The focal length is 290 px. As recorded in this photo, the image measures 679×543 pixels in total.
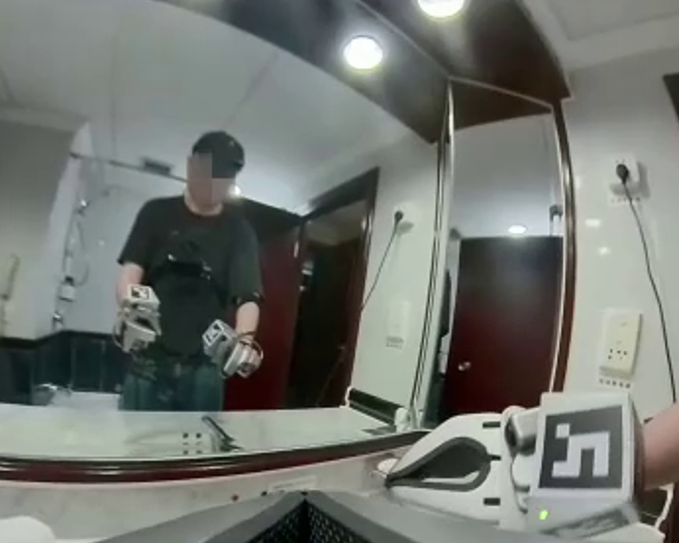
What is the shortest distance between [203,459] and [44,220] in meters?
1.659

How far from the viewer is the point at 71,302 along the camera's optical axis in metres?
1.559

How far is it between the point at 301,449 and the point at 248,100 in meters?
1.493

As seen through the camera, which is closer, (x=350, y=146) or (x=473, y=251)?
(x=350, y=146)

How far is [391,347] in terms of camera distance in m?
1.144

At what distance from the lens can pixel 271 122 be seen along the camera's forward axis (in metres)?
1.500

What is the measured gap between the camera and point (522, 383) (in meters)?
1.561

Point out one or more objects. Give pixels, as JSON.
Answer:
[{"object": "large wall mirror", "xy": [112, 198]}]

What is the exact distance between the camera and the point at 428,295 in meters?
1.075

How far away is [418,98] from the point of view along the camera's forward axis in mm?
991

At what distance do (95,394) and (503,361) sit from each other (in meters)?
2.834

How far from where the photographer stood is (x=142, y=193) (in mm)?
1881

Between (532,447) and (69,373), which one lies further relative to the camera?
(69,373)

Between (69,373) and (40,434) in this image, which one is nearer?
(40,434)

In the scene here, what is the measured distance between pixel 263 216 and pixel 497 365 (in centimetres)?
173.8

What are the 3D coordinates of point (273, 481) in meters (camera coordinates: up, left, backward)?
(-0.340, 0.103, -0.394)

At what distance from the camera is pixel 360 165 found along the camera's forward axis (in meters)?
1.635

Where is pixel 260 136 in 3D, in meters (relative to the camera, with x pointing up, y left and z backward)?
(0.767, 0.421, -1.605)
